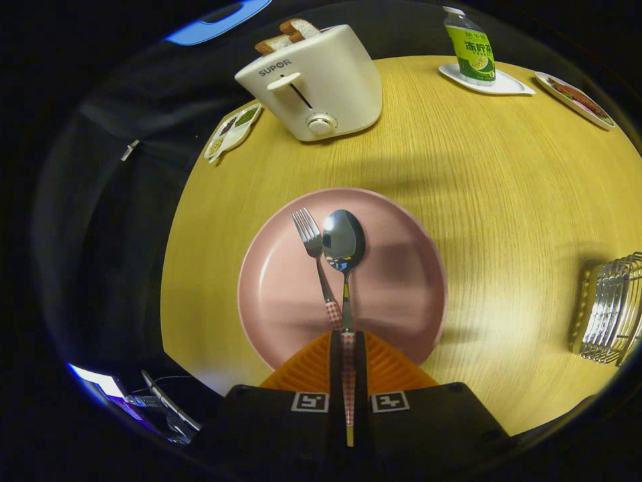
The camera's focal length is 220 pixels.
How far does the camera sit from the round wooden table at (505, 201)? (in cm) It's 14.3 cm away.
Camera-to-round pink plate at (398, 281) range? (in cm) Close to 16.4 cm.
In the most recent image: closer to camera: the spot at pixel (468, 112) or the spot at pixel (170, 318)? The spot at pixel (468, 112), it seems.
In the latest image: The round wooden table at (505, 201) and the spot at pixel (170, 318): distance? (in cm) Looks like 56.7 cm.
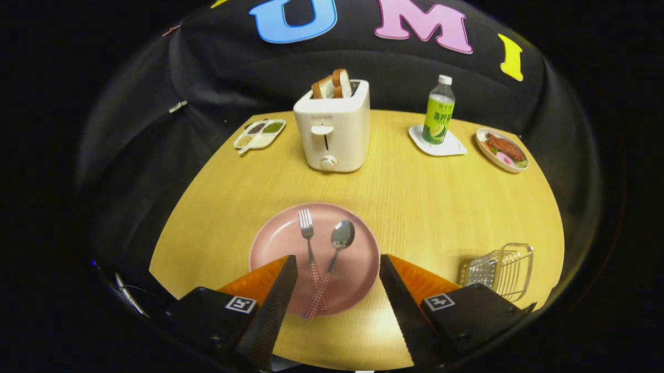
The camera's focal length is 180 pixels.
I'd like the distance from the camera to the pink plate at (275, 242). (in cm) Close to 27.2 cm.
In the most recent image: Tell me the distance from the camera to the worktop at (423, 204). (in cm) Somewhere near 30.1 cm.
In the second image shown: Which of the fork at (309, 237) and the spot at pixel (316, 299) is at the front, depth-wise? The spot at pixel (316, 299), I think.
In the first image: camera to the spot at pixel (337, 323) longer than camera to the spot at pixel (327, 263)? No
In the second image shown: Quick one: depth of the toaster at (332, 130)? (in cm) About 29.3 cm from the camera.
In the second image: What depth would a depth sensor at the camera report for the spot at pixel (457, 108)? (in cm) Estimated at 51.2 cm.
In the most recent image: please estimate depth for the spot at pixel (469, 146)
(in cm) I'd say 39.6 cm.
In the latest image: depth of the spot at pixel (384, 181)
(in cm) Roughly 35.1 cm.
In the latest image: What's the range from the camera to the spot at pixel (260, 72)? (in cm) The depth is 54.8 cm.
